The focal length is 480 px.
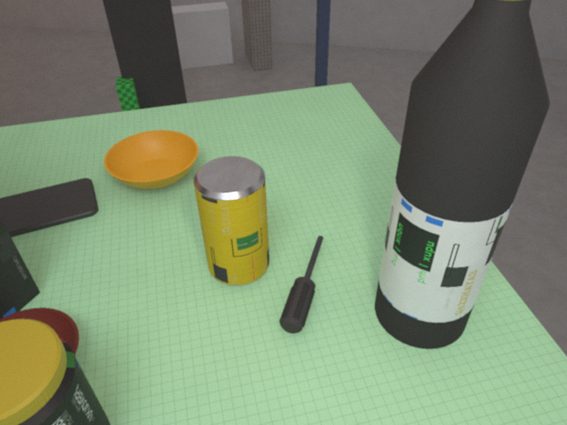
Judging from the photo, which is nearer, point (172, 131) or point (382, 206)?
point (382, 206)

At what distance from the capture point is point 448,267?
1.210 feet

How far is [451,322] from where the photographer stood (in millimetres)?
416

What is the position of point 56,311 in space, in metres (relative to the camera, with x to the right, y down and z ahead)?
(-0.211, 0.092, 0.450)

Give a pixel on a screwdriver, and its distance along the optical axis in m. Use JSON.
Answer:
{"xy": [300, 297], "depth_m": 0.459}

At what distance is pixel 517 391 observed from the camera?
406mm

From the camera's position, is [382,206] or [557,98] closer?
[382,206]

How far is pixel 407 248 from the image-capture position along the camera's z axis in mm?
378

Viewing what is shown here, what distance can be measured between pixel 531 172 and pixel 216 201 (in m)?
1.91

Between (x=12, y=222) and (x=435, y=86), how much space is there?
50.2 centimetres

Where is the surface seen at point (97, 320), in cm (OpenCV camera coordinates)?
(-18.1, 10.5, 47.0)

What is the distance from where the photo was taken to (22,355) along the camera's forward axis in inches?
11.75

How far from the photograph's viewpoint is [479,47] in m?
0.28

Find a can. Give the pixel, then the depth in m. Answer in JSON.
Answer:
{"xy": [233, 219], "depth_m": 0.437}

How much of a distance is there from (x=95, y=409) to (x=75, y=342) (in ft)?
0.32

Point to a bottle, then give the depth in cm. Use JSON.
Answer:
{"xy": [461, 164], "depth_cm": 31.0}

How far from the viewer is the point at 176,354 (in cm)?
44.0

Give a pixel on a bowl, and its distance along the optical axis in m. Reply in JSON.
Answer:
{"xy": [151, 159], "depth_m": 0.673}

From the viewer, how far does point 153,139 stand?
677mm

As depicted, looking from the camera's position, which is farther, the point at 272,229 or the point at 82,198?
the point at 82,198

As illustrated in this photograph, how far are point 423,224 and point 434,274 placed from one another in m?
0.05
